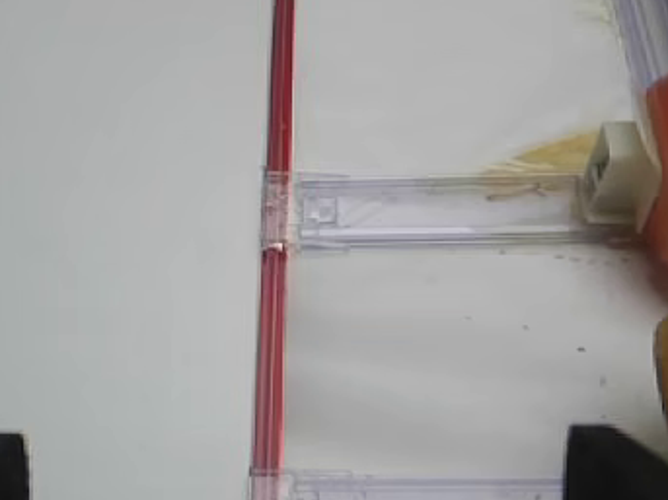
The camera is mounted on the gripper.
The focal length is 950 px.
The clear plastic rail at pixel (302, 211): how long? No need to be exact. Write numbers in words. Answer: one hundred thirty-three millimetres
